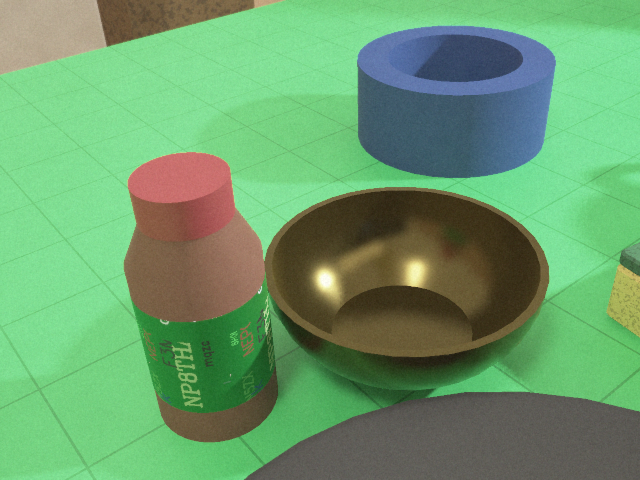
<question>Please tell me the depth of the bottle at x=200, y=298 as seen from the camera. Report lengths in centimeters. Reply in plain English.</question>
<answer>It's about 20.3 centimetres away.</answer>
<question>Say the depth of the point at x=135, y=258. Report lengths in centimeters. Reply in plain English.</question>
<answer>Roughly 20.7 centimetres from the viewpoint.</answer>
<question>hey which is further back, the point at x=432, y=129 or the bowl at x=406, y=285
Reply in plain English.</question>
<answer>The point at x=432, y=129, it's more distant.</answer>
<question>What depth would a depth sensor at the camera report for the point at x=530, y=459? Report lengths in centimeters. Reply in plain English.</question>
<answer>Approximately 20.9 centimetres.</answer>
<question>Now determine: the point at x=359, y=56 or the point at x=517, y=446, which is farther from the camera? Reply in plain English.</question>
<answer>It would be the point at x=359, y=56.</answer>
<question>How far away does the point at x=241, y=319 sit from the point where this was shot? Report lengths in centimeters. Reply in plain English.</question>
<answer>21.4 centimetres from the camera.</answer>
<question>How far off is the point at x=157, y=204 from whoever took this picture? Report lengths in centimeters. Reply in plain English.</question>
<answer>It's roughly 19.2 centimetres from the lens.</answer>
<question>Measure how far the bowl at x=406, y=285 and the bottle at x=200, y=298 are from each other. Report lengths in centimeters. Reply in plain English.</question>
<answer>That's roughly 11.9 centimetres.</answer>
